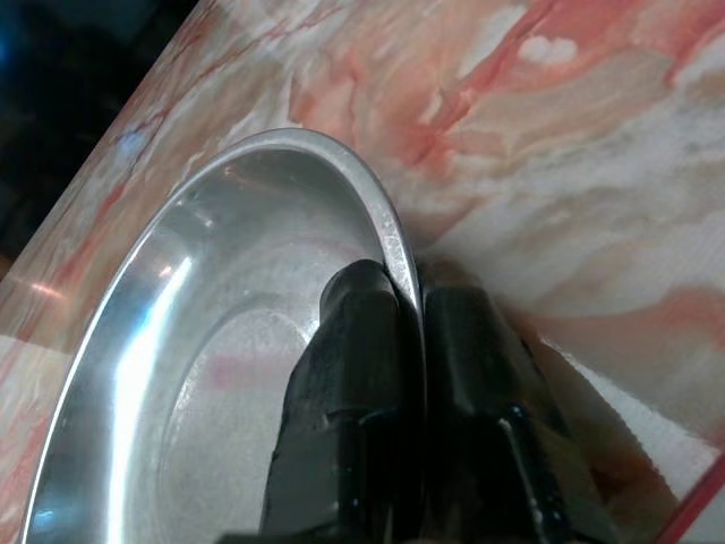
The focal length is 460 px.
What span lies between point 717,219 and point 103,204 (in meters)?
0.59

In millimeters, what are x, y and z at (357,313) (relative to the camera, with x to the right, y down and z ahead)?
(-1, 7, 72)

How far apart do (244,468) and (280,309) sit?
0.05m

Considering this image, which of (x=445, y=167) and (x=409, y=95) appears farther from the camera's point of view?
(x=409, y=95)

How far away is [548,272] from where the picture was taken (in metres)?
0.12

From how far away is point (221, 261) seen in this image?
189 mm

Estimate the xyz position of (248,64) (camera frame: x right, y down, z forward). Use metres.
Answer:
(-0.101, -0.179, 0.397)

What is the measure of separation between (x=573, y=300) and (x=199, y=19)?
716 millimetres

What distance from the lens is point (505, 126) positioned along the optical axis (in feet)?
0.49

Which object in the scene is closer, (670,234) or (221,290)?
(670,234)

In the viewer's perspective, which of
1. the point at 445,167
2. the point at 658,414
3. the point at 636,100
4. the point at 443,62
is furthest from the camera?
the point at 443,62

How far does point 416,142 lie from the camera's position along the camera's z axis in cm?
17.7

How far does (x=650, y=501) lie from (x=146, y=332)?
19.3 centimetres

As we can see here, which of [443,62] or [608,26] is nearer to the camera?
[608,26]

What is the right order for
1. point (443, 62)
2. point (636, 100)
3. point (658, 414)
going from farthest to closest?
1. point (443, 62)
2. point (636, 100)
3. point (658, 414)

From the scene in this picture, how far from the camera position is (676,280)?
0.09m

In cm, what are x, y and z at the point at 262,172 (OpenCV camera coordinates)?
(-3.5, -3.3, 15.8)

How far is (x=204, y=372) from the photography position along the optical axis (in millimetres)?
183

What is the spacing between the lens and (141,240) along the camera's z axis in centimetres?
19.7

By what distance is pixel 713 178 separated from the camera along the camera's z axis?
0.321 feet

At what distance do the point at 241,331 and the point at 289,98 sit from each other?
17.8cm

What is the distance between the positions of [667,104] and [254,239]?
0.14 metres

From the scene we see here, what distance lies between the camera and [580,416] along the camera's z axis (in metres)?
0.09
